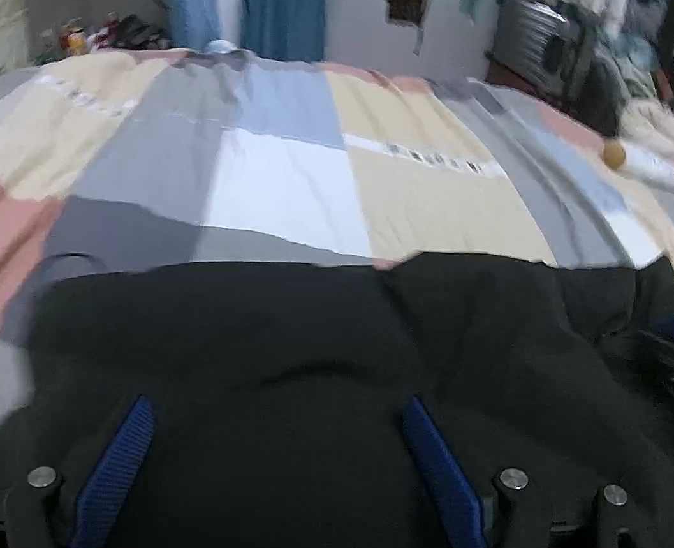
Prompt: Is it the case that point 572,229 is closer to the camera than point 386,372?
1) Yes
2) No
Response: 2) No

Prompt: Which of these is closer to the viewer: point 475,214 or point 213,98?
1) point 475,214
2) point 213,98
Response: 1) point 475,214

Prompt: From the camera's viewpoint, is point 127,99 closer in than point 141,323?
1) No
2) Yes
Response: 1) No

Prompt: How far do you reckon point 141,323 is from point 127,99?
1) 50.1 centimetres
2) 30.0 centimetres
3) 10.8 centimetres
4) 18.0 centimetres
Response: 1) 50.1 centimetres

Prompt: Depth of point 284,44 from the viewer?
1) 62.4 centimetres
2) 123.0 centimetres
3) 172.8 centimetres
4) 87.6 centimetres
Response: 3) 172.8 centimetres

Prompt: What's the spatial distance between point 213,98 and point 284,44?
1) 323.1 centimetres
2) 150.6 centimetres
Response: 2) 150.6 centimetres

